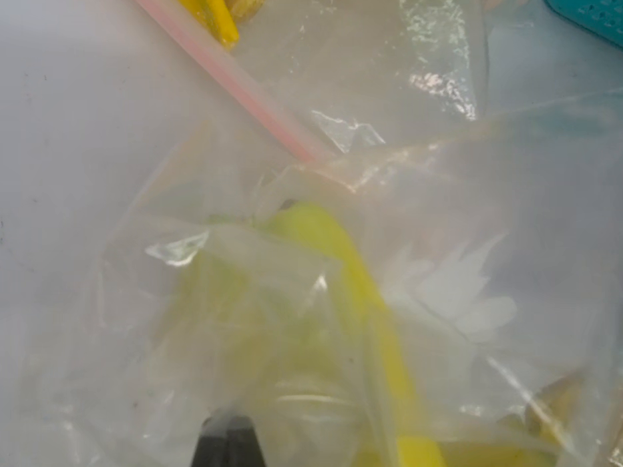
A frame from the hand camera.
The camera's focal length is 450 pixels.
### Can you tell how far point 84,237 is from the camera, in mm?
It's 172 millimetres away.

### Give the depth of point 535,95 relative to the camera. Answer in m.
Maybe 0.291 metres.

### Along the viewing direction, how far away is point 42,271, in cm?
16.4 centimetres or so.

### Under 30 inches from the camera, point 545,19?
yes

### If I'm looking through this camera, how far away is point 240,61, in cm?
The depth is 20.2 centimetres.

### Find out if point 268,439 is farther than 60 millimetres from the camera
yes

